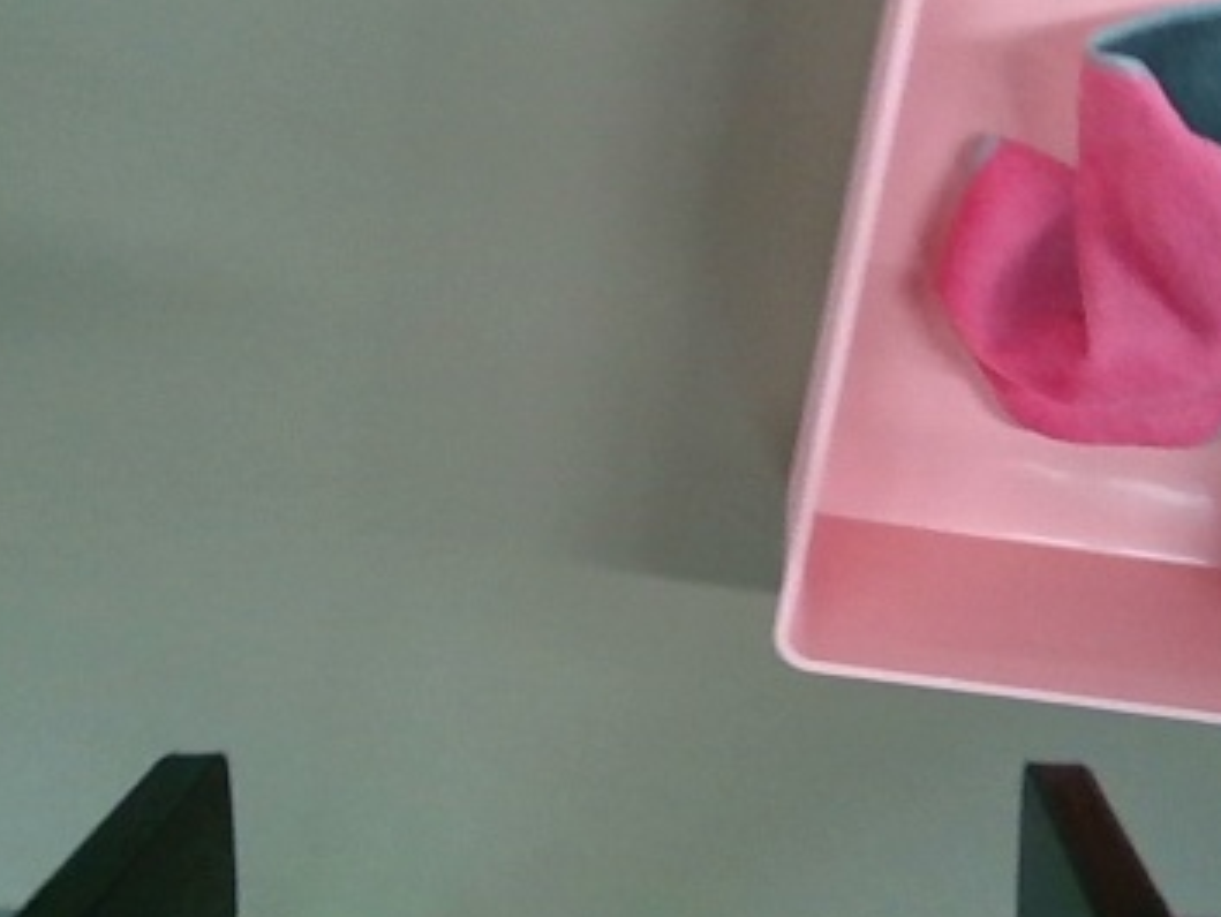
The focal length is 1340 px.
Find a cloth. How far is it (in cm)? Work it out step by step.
Location: (1132, 288)
Edges: (1124, 25), (1124, 441)
Size in the image = 441 - 25 = 416 px
Physical size ≈ 15.7 cm
Depth = focal length × physical size / size in the image = 1340 × 15.7 / 416 = 50.6 cm
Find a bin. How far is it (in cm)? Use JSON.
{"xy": [1132, 652], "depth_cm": 50.2}
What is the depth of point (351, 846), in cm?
60.8
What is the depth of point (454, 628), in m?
0.572
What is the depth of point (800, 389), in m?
0.540
